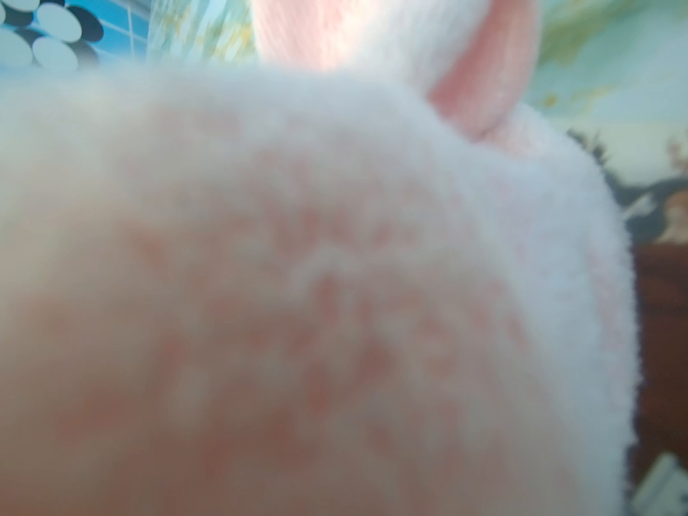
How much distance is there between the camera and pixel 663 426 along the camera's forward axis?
0.198 ft

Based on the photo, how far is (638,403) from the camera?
6.3 cm

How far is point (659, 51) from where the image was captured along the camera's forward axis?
0.07 m

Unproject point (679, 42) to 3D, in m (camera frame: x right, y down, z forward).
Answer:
(0.078, -0.047, 0.062)

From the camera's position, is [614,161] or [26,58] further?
[26,58]

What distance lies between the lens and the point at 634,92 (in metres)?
0.07

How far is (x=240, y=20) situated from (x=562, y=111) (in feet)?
0.91

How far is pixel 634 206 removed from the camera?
0.217ft

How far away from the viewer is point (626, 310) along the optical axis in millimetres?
65

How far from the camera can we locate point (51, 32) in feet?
1.59

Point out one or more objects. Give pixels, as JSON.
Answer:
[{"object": "cloth", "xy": [292, 290]}]

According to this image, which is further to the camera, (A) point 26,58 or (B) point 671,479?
(A) point 26,58

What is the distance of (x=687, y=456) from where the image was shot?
0.190 ft

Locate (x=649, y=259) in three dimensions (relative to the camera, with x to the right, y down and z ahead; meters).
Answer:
(0.072, 0.000, 0.064)

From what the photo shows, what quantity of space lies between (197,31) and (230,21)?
0.10 meters

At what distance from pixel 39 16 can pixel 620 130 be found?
74.4 cm

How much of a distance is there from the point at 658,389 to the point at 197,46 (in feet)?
1.45
